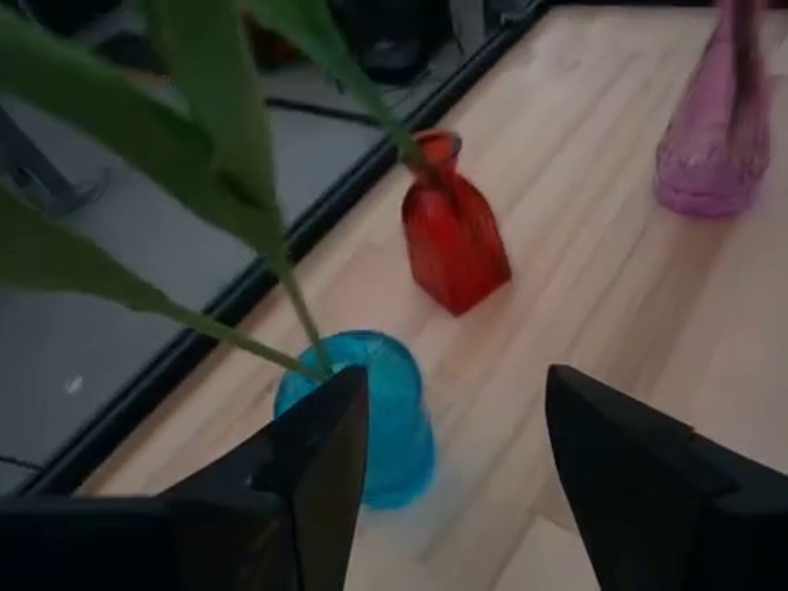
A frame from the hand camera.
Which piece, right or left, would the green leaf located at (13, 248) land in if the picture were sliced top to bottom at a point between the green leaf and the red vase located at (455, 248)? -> left
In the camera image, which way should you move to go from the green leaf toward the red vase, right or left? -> right
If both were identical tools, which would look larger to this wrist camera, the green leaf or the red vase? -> the green leaf
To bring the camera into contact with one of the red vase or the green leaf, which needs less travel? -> the green leaf
